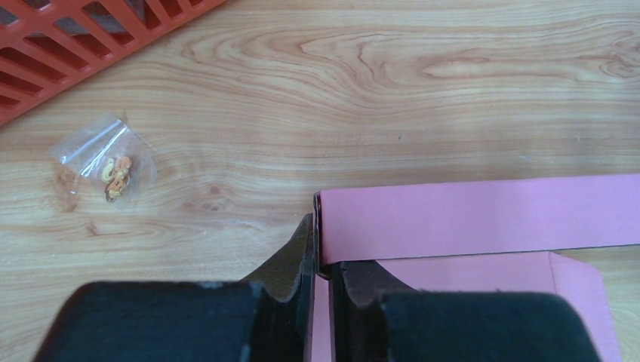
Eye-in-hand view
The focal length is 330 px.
Q1. Can you tell if the spot at pixel (29,54) is more than 9.6 cm away from the camera? (Y/N)
A1. Y

Q2. Give the depth of the spot at pixel (308,206) relative to the camera. (Unit: cm)
A2. 21

Q3. Of the spot at pixel (367,274) and the spot at pixel (170,102), which lies nearer to the camera?
A3. spot at pixel (367,274)

Q4. What distance is there between the spot at pixel (367,274) and the spot at pixel (38,41), in cm?
A4. 19

Q5. Which one is farther, camera-wise: the spot at pixel (511,46) or the spot at pixel (515,199)?
A5. spot at pixel (511,46)

Q6. Say the depth of the spot at pixel (38,41). (Unit: cm)
A6. 16

Q7. Give the 3D distance separating the spot at pixel (308,206) and the spot at pixel (511,46). (Unit: cm)
A7. 18

